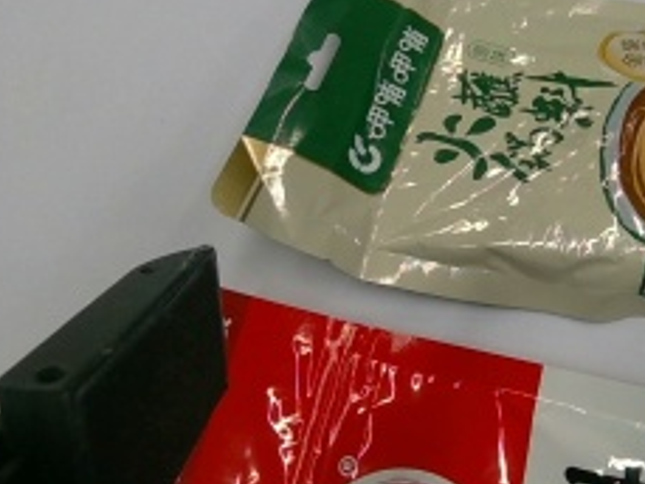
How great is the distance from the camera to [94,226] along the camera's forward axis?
231 millimetres

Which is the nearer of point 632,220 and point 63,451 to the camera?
point 63,451

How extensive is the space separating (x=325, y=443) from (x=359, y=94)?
11.3 cm

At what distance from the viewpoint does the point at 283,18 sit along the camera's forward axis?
24.6cm

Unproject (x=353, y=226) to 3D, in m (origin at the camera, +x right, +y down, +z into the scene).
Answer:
(0.010, -0.005, 0.195)

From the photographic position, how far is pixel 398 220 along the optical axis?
0.640 feet

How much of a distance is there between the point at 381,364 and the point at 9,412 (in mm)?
124

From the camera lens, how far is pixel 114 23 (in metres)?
0.266

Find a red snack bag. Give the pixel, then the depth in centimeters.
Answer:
(499, 479), 16.0 centimeters

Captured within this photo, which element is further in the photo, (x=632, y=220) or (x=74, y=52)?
(x=74, y=52)

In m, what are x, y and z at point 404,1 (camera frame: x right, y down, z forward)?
(0.030, -0.088, 0.222)

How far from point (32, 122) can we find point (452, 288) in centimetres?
17.7

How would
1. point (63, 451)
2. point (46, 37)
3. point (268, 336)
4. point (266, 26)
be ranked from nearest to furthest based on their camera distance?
point (63, 451) → point (268, 336) → point (266, 26) → point (46, 37)

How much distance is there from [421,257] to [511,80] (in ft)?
0.236

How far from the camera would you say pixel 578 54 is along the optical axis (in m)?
0.199

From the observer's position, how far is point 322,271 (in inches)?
7.94

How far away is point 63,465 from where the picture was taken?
6.6cm

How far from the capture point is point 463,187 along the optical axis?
0.191m
